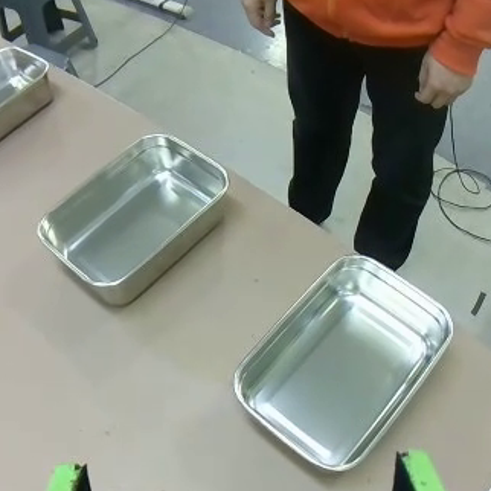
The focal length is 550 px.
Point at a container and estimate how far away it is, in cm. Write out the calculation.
Pixel: (330, 377)
Endpoints: (280, 438), (405, 282)
Apparent size = sqrt((405 - 280)^2 + (438 - 282)^2) = 200 px
Physical size: about 18.2 cm
Depth = focal length * physical size / apparent size = 550 * 18.2 / 200 = 50.0 cm
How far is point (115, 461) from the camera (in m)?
0.48
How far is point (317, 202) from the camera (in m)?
1.50
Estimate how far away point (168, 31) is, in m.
2.28
